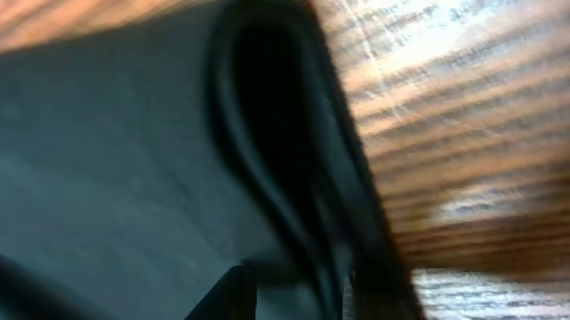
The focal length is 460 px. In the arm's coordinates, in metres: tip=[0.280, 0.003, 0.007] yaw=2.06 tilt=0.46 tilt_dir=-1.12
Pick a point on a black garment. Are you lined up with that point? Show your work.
Black garment: at (100, 166)
Where the gripper would land: (320, 257)
Offset right in the image ≈ -0.067 m
Offset up in the image ≈ 0.008 m
Image right, in the arm's axes = (cos(yaw), sin(yaw)) = (cos(2.06), sin(2.06)) = (-0.470, 0.883)
Image up, in the arm's axes = (-sin(yaw), cos(yaw)) = (-0.883, -0.470)
Move = offset right · image right + offset up · image up = -0.067 · (-0.470, 0.883) + 0.008 · (-0.883, -0.470) = (0.024, -0.063) m
Target = tip + move = (0.280, 0.003) + (0.024, -0.063) = (0.304, -0.060) m
Length of the move = √(0.024² + (-0.063)²) = 0.067 m
Lined up (within 0.02 m)? 0.067 ≥ 0.02, so no
